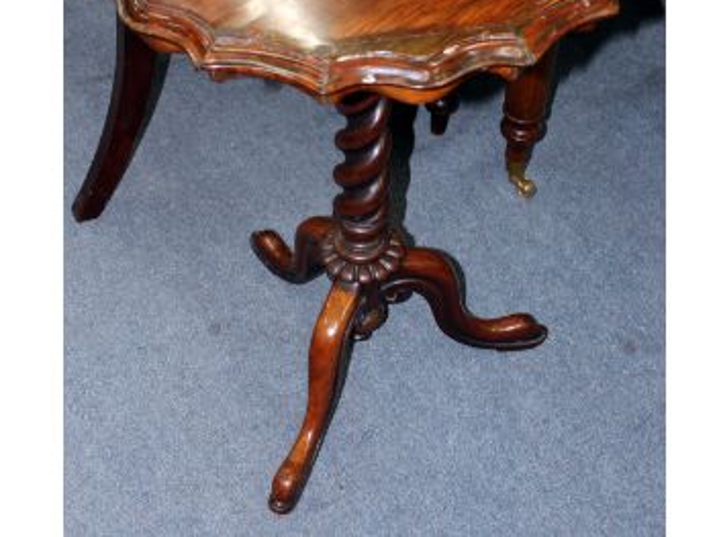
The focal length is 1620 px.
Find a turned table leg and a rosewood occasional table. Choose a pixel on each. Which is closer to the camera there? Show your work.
Turned table leg: pixel (366, 280), depth ≈ 204.7 cm
Rosewood occasional table: pixel (350, 3), depth ≈ 169.4 cm
Comparison: 169.4 < 204.7
Answer: rosewood occasional table
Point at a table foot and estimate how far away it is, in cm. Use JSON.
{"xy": [319, 393], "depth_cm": 206.2}
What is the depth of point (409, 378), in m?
2.199
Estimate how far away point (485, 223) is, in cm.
239.1
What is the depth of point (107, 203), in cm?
240.9
